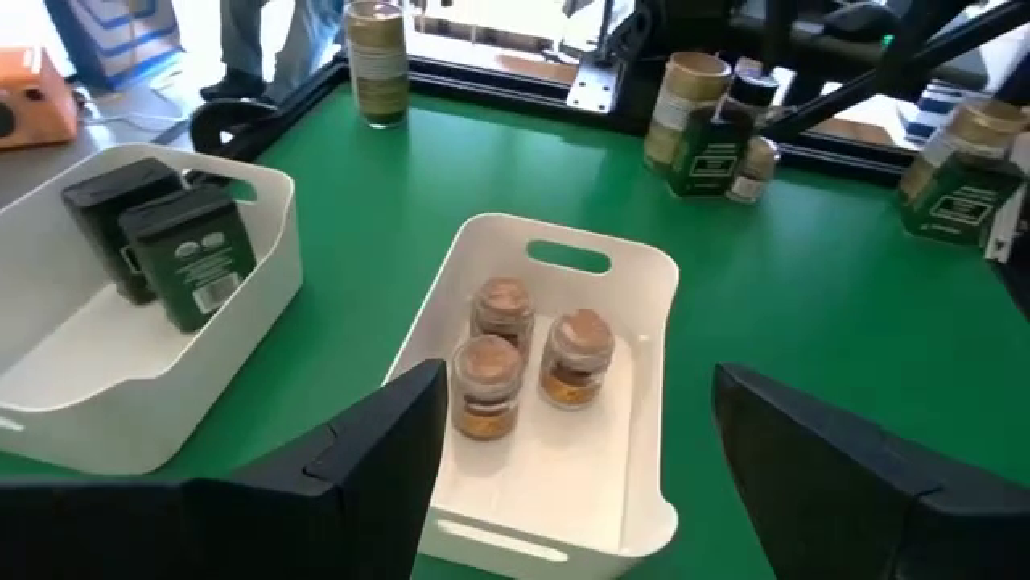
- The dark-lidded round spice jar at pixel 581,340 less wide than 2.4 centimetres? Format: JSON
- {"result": false}
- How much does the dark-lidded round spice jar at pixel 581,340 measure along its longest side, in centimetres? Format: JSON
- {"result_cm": 6.4}
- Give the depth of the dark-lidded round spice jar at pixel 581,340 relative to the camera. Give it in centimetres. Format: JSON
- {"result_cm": 29.8}
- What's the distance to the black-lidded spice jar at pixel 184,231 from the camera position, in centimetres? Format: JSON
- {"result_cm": 30.4}
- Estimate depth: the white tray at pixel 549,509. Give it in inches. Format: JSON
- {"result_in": 11.4}
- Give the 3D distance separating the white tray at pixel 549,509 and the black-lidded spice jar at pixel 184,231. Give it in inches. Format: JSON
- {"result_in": 10.5}
